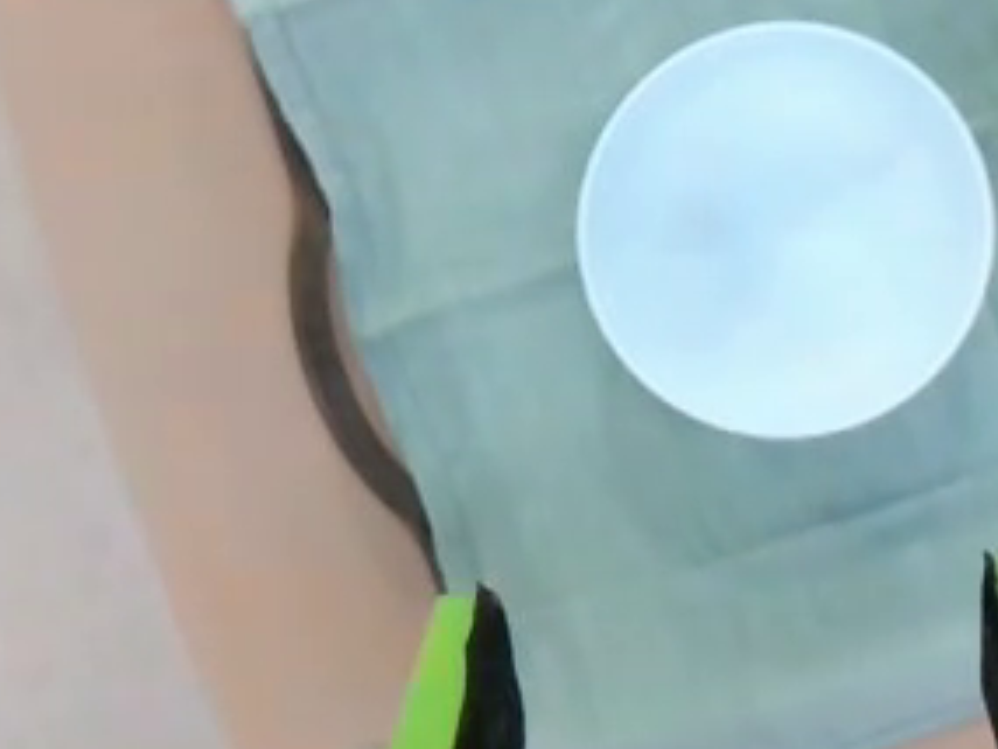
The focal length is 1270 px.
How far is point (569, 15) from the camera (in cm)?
38.7
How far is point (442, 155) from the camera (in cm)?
39.0
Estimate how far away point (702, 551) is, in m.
0.39
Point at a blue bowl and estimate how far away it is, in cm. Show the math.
Pixel: (782, 225)
Endpoints: (786, 22), (786, 439)
Size in the image = 439 − 22 = 417 px
Real size ≈ 11.7 cm
Depth = focal length × real size ÷ size in the image = 1270 × 11.7 ÷ 417 = 35.6 cm
